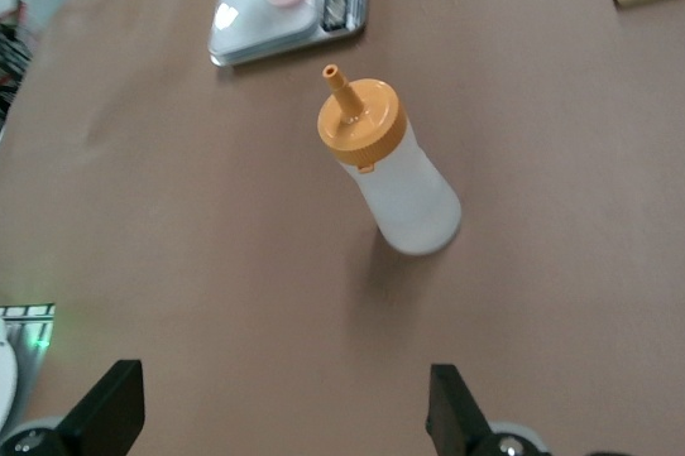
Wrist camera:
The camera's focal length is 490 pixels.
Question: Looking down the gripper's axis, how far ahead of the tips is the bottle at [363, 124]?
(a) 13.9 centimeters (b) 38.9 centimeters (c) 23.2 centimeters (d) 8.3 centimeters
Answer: (a)

